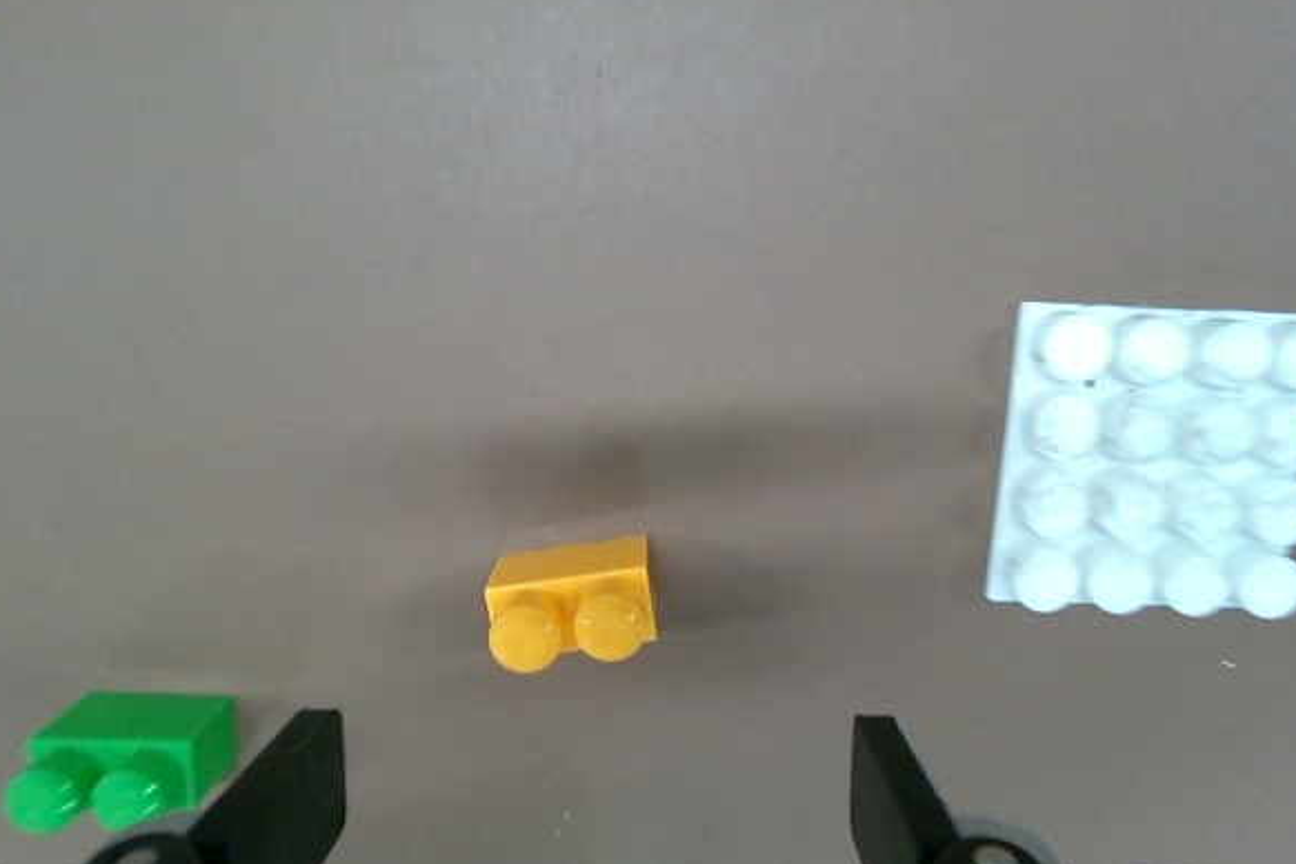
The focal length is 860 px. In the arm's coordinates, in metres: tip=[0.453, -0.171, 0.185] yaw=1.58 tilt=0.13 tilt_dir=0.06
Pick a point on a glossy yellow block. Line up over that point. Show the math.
Glossy yellow block: pixel (583, 596)
Spot straight below the gripper: (627, 457)
Error right in the image: about -0.016 m
Error up in the image: about -0.043 m
Image right, in the arm's axes = (cos(yaw), sin(yaw)) = (cos(1.58), sin(1.58)) = (-0.009, 1.000)
Image up, in the arm's axes = (-sin(yaw), cos(yaw)) = (-1.000, -0.009)
Move = error right * image right + error up * image up = -0.016 * (-0.009, 1.000) + (-0.043) * (-1.000, -0.009) = (0.043, -0.016) m
New position = tip + move = (0.453, -0.171) + (0.043, -0.016) = (0.496, -0.187) m
Distance to move = sqrt(0.043^2 + (-0.016)^2) = 0.046 m
Already lined up (within 0.02 m)? 0.046 >= 0.02, so no
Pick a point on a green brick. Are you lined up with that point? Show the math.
Green brick: pixel (132, 758)
Spot straight below the gripper: (627, 457)
Error right in the image: about -0.192 m
Error up in the image: about -0.104 m
Image right, in the arm's axes = (cos(yaw), sin(yaw)) = (cos(1.58), sin(1.58)) = (-0.009, 1.000)
Image up, in the arm's axes = (-sin(yaw), cos(yaw)) = (-1.000, -0.009)
Move = error right * image right + error up * image up = -0.192 * (-0.009, 1.000) + (-0.104) * (-1.000, -0.009) = (0.106, -0.191) m
New position = tip + move = (0.453, -0.171) + (0.106, -0.191) = (0.559, -0.362) m
Distance to move = sqrt(0.106^2 + (-0.191)^2) = 0.218 m
Lined up (within 0.02 m)? 0.218 >= 0.02, so no
